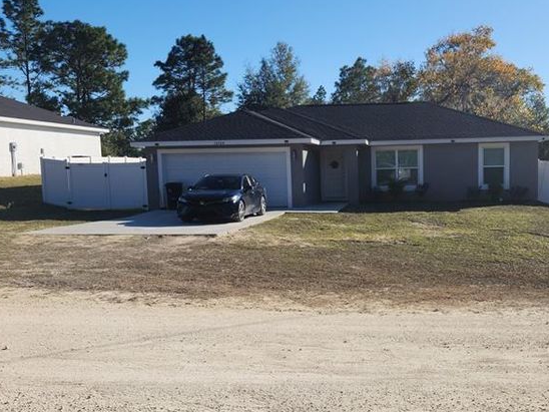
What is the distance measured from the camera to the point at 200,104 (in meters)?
56.6

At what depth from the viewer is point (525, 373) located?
603 cm

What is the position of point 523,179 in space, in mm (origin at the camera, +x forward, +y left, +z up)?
(25202, -9634, 1026)

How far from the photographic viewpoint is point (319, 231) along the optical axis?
1795 centimetres

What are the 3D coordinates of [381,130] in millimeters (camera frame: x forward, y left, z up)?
(26919, -4320, 3027)

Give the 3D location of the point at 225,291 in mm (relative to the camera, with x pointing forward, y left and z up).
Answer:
(10926, 776, -1385)

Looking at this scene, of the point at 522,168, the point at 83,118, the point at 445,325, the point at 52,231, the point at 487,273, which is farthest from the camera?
the point at 83,118

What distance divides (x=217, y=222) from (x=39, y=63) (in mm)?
41650

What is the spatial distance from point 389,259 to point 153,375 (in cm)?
824

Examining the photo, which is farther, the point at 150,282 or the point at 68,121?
the point at 68,121

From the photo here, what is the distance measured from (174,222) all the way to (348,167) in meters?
8.58

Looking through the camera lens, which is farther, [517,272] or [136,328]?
[517,272]

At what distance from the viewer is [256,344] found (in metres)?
7.40

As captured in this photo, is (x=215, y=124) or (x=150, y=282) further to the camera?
(x=215, y=124)

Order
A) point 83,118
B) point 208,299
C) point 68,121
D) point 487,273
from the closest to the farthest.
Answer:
point 208,299, point 487,273, point 68,121, point 83,118

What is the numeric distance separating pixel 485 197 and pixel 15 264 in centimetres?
1739

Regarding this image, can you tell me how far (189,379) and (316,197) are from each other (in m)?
21.4

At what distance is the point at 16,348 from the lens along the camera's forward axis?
24.2ft

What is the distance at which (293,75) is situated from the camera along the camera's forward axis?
6120 cm

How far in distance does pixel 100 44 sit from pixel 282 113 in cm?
2954

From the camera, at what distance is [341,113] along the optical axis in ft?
98.3

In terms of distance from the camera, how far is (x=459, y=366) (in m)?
6.32

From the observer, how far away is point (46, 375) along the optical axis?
634cm
